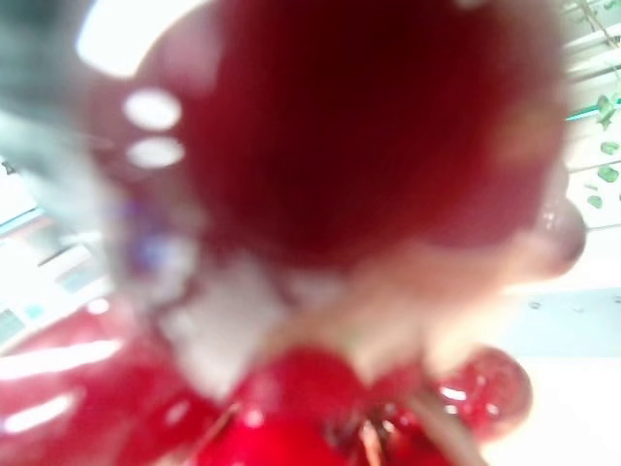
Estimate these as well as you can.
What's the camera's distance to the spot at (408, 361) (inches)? Around 4.0 in.
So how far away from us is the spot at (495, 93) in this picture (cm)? The camera is 10.0 cm from the spot at (495, 93).
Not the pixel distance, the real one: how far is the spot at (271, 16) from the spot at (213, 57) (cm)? That's roughly 1.6 cm.
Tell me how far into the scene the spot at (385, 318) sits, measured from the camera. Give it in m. Around 0.091 m.
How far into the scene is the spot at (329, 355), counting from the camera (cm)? About 7.9 cm from the camera.
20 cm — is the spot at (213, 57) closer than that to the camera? Yes
